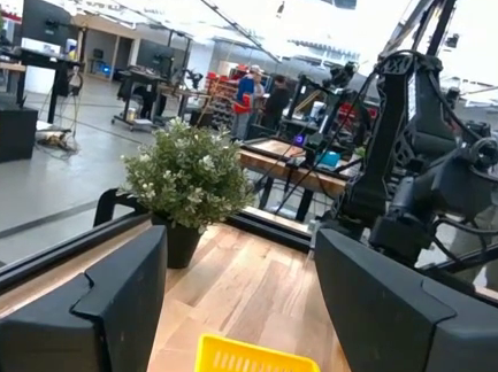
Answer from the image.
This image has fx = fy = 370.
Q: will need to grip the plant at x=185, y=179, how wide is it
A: 151 mm.
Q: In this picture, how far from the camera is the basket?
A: 343 mm.
